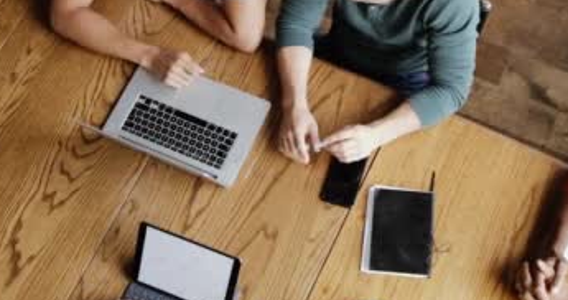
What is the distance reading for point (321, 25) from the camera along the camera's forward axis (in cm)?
266

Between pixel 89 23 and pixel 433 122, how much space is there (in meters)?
0.84

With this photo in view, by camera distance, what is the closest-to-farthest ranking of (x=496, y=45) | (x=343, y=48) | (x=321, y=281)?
1. (x=321, y=281)
2. (x=343, y=48)
3. (x=496, y=45)

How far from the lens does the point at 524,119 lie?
8.29 feet

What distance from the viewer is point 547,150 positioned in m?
2.48

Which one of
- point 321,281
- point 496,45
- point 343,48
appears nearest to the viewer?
point 321,281

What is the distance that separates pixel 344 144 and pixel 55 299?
690mm

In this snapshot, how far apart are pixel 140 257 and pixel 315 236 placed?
1.21ft

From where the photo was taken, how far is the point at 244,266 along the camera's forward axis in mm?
1544

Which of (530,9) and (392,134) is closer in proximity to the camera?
(392,134)

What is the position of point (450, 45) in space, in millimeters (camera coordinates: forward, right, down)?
(1652, 380, -239)

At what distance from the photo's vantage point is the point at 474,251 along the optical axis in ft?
5.01

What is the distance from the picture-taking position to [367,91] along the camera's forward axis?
1.69 m

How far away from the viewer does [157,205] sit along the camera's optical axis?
162cm

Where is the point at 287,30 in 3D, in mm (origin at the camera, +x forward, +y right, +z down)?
(1761, 8, -288)

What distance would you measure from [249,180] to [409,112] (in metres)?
0.39

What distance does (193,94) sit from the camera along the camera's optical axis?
1688 mm

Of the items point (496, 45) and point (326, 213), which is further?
point (496, 45)

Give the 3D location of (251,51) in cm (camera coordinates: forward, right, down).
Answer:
(177, -8, -24)

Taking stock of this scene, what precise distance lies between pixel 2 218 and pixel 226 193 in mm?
488

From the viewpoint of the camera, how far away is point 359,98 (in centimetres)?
169

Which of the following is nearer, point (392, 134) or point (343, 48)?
point (392, 134)

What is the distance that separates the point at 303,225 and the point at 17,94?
75cm
